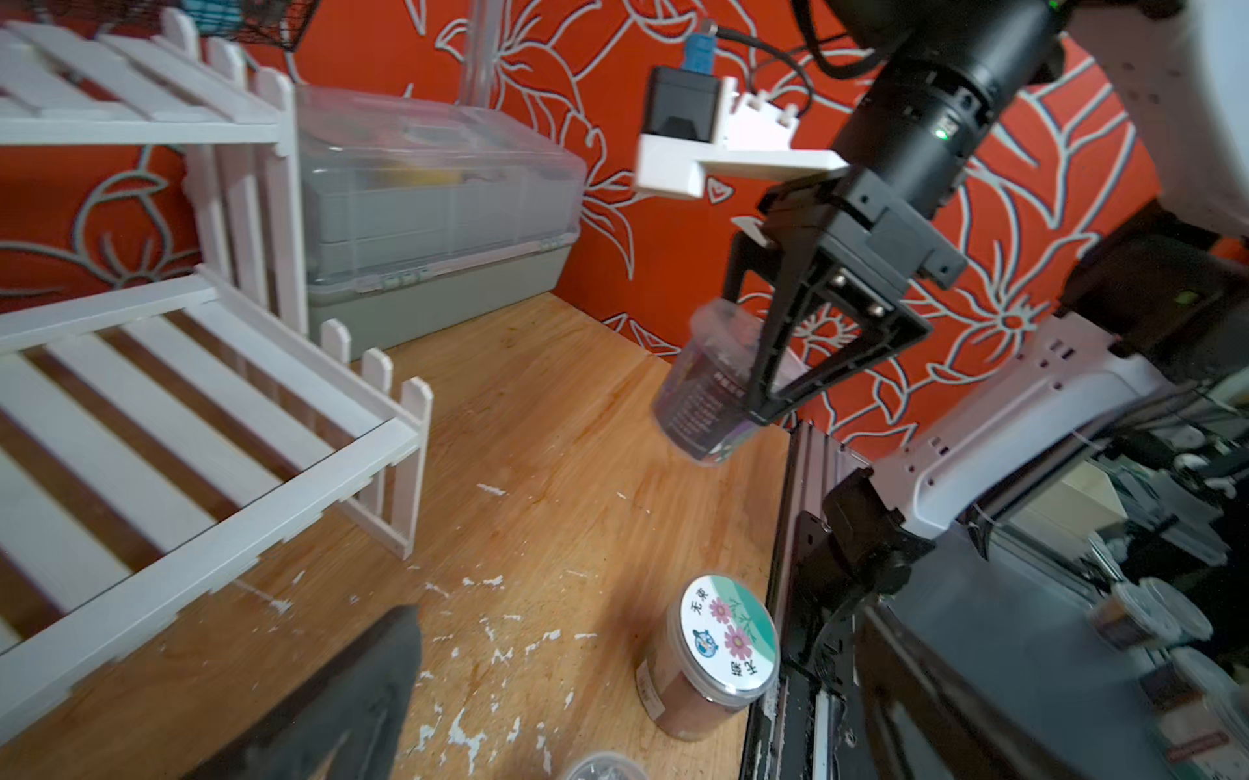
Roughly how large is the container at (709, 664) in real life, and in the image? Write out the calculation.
Real span ≈ 11.6 cm
Edge pixels: (644, 706), (763, 606)
Span in the image = √((763 − 644)² + (706 − 606)²) = 155 px
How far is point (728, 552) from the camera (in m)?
0.482
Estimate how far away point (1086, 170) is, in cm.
50.2
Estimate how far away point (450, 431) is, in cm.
47.3
